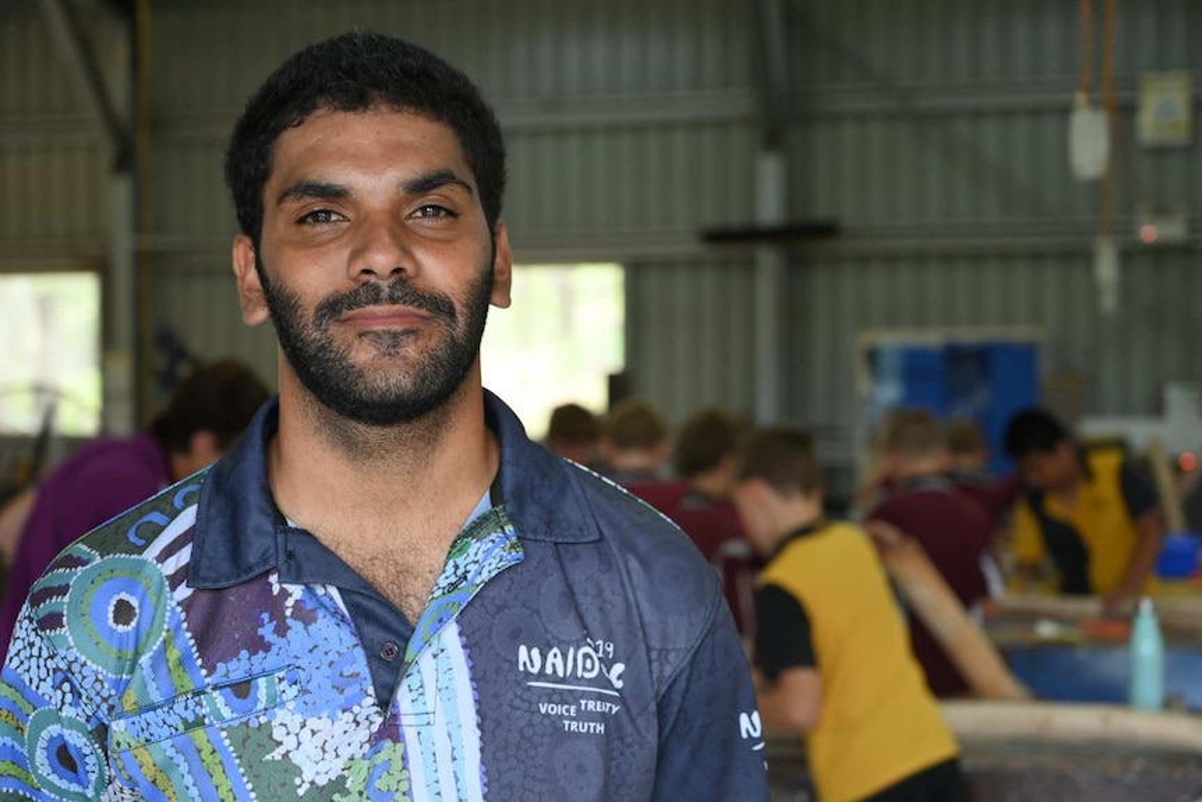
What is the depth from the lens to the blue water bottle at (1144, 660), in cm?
336.3
